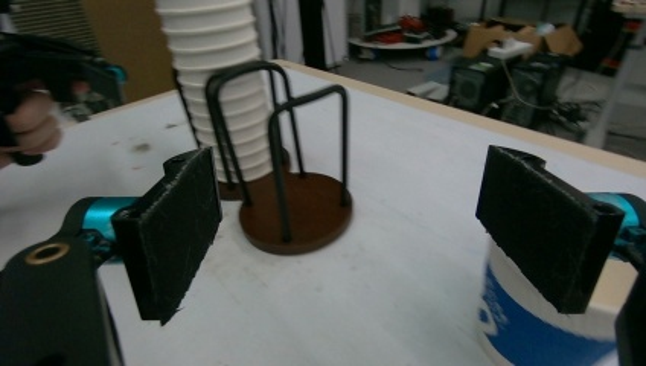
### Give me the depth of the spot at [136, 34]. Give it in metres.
~1.632m

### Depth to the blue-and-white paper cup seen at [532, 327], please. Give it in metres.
~0.154m

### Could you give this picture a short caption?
A gripper with two black pads reaches over a white table holding cups and a wire-and-wood holder in a cluttered room.

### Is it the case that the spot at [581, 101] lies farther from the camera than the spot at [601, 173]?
yes

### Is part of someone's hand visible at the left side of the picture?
Yes, at the left edge.

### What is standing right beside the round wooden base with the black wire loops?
A tall stack of white cups stands right next to it.

